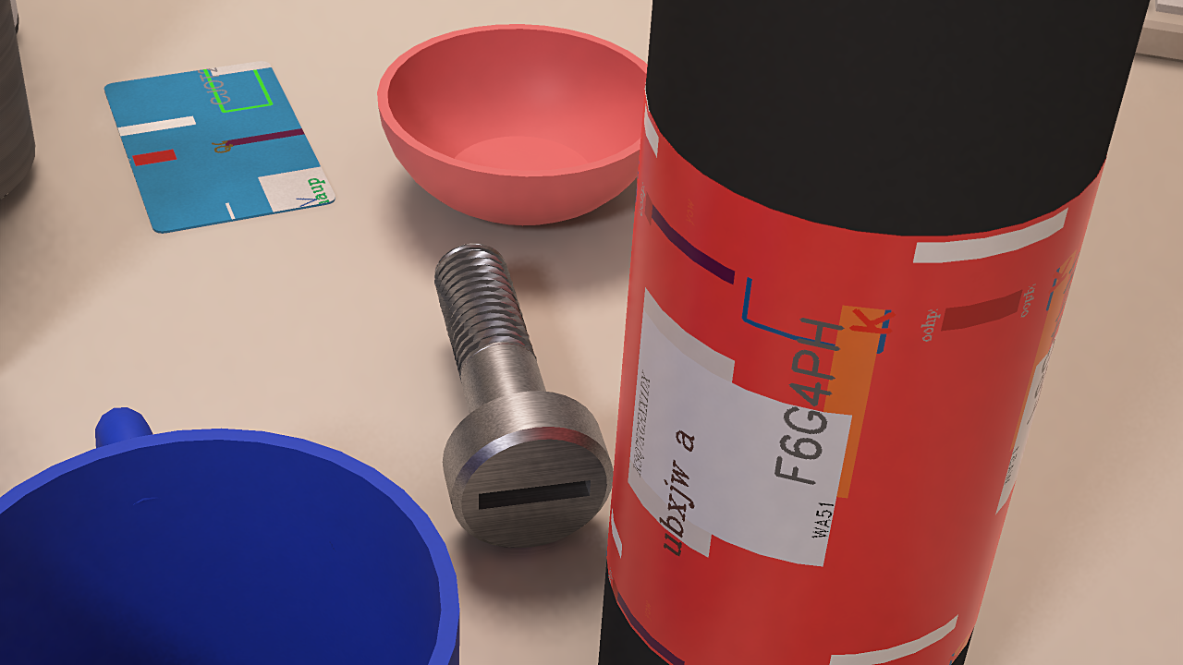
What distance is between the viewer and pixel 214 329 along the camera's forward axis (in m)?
0.47

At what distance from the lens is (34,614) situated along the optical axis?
0.31m

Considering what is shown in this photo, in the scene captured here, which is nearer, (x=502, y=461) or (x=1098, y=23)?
(x=1098, y=23)

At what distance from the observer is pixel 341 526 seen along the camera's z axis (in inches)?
12.54

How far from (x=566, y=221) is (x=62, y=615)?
23.3cm

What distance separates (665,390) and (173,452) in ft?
0.29

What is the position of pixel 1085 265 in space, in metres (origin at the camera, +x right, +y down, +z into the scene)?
(0.145, -0.020, 0.514)

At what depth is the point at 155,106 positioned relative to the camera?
55.4 cm

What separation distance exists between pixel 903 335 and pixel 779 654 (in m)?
0.08

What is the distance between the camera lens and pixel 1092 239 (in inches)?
20.66

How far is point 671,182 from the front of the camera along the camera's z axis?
278mm

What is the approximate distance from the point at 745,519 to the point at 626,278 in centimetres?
20.2

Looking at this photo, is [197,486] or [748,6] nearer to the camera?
[748,6]

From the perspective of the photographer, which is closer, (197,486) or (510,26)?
(197,486)

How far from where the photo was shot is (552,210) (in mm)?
491

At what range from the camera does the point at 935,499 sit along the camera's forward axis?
11.71 inches

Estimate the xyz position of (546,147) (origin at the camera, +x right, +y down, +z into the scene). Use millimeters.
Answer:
(-14, -57, 541)
